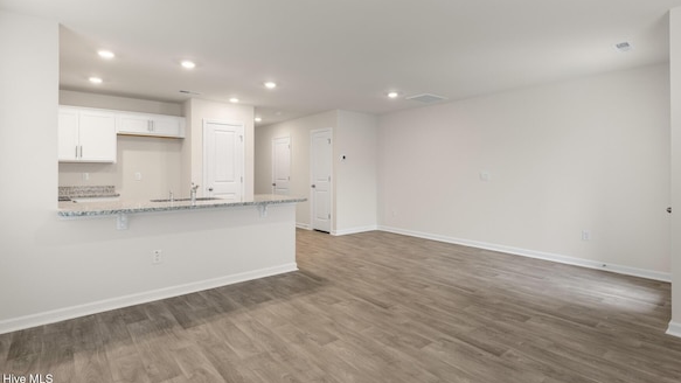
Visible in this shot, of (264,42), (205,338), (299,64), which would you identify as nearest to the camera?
(205,338)

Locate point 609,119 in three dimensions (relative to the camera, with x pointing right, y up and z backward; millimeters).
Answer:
(3409, 914, -4373)

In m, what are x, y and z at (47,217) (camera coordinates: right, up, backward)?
(-2.42, -0.22, -2.79)

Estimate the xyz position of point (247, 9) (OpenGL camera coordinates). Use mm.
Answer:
(-730, 1417, -2640)

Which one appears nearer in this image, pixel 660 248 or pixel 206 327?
pixel 206 327

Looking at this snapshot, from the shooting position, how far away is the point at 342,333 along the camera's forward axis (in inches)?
105

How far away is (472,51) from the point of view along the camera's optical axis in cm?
356

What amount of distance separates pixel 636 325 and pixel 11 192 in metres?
5.16

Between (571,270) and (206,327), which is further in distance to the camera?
(571,270)

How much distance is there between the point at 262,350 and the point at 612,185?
4608 millimetres

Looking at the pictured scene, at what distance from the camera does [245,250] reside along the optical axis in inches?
156

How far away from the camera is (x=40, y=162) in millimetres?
2751

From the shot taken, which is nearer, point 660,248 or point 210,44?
point 210,44

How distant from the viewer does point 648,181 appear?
4115 millimetres

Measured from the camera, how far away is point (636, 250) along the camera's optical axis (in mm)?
4221

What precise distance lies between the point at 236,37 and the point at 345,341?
282 cm

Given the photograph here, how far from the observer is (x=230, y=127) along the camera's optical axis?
6011 millimetres

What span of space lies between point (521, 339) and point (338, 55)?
10.2 feet

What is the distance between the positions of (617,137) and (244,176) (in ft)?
18.2

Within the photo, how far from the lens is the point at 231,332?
2685 millimetres

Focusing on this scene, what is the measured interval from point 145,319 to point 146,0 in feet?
8.35

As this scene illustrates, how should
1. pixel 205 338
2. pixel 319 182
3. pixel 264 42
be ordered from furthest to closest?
pixel 319 182
pixel 264 42
pixel 205 338

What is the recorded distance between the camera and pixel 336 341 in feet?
8.36
